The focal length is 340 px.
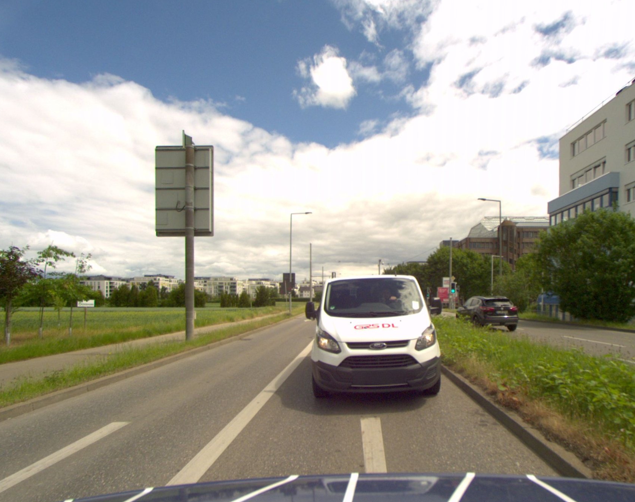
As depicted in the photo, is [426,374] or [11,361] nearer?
[426,374]

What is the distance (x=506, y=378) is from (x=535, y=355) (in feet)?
5.03

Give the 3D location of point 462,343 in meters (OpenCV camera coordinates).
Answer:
(3.46, 2.19, 7.58)

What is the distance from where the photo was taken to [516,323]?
1243cm

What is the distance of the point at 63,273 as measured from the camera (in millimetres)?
21709

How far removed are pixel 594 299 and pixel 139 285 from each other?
79842 mm

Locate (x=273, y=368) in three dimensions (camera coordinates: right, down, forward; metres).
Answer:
(-1.06, 2.91, 8.32)

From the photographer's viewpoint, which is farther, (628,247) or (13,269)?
(13,269)

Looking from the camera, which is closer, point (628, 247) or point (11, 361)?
point (11, 361)

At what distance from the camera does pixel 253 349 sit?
11.9m

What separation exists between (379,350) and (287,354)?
6.47m

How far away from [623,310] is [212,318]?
30729mm

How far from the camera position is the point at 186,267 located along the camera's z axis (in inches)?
527

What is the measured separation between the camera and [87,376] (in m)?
7.18

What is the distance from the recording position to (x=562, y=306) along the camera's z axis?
17.7 metres

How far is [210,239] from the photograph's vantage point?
45.8 ft

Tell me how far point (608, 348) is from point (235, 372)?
36.5 feet

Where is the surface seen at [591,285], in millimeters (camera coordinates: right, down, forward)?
(13593, 1648, 15499)

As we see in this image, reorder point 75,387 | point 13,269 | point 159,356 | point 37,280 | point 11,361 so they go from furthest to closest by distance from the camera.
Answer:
1. point 37,280
2. point 13,269
3. point 11,361
4. point 159,356
5. point 75,387

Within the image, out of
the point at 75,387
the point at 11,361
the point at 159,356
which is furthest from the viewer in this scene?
the point at 11,361

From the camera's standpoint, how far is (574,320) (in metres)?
16.3

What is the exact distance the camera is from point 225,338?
43.8 feet

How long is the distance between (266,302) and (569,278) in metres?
59.7
